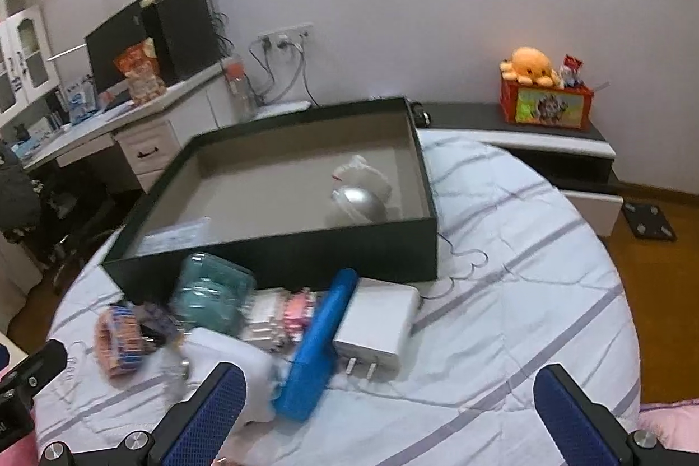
Along the camera's left-right direction, which way would the white charger at [380, 323] have to move to get farther from the pink brick model at [117, 340]: right or left? Answer: right
Suppose a sheet of paper hides the photo's left half. Would most of the teal case at [212, 292] be hidden? Answer: yes
